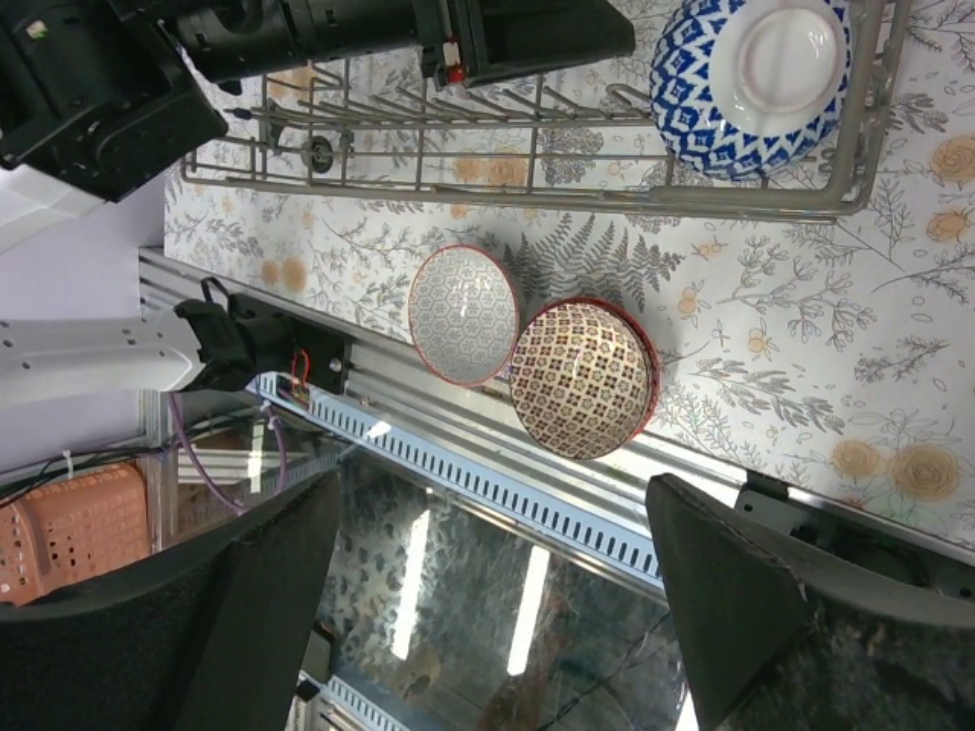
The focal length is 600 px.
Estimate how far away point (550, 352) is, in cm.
45.4
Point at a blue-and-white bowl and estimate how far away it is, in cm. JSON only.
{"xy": [750, 75], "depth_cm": 30.9}
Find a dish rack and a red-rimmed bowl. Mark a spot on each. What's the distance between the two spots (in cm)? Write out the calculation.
Dish rack: at (401, 143), depth ~ 57.5 cm
Red-rimmed bowl: at (584, 381), depth ~ 43.8 cm
Difference in the image plane ~ 27.6 cm
Depth difference = 57.5 - 43.8 = 13.7 cm
Distance = sqrt(difference in the image plane**2 + depth difference**2) = sqrt(27.6**2 + 13.7**2) = 30.8 cm
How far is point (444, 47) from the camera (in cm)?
26.9
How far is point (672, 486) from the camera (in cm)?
12.6
